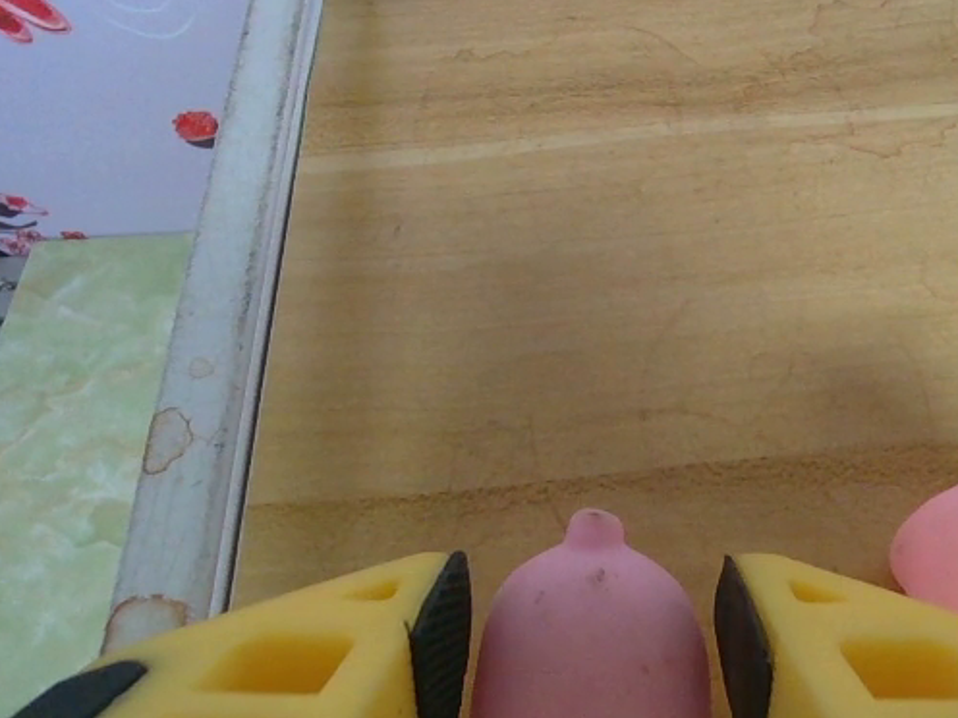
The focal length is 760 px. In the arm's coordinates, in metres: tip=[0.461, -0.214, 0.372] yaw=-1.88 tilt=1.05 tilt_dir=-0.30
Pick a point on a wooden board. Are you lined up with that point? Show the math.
Wooden board: pixel (721, 251)
Going straight down, the gripper lands at: (594, 541)
Gap right in the picture ≈ 0.023 m
Gap up in the picture ≈ 0.058 m
Picture right, in the arm's axes = (cos(yaw), sin(yaw)) = (cos(-1.88), sin(-1.88)) = (-0.304, -0.953)
Picture up, in the arm's axes = (-sin(yaw), cos(yaw)) = (0.953, -0.304)
Move = gap right · picture right + gap up · picture up = 0.023 · (-0.304, -0.953) + 0.058 · (0.953, -0.304) = (0.048, -0.040) m
Target = tip + move = (0.461, -0.214) + (0.048, -0.040) = (0.509, -0.254) m
Distance to move = √(0.048² + (-0.040)²) = 0.062 m
Lined up (within 0.02 m)? 0.062 ≥ 0.02, so no
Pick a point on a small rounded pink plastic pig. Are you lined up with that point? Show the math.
Small rounded pink plastic pig: pixel (591, 680)
Going straight down, the gripper lands at: (594, 541)
Gap right in the picture ≈ 0.000 m
Gap up in the picture ≈ -0.016 m
Picture right, in the arm's axes = (cos(yaw), sin(yaw)) = (cos(-1.88), sin(-1.88)) = (-0.304, -0.953)
Picture up, in the arm's axes = (-sin(yaw), cos(yaw)) = (0.953, -0.304)
Move = gap right · picture right + gap up · picture up = 0.000 · (-0.304, -0.953) + (-0.016) · (0.953, -0.304) = (-0.015, 0.005) m
Target = tip + move = (0.461, -0.214) + (-0.015, 0.005) = (0.446, -0.209) m
Distance to move = √((-0.015)² + 0.005²) = 0.016 m
Lined up (within 0.02 m)? 0.016 < 0.02, so yes
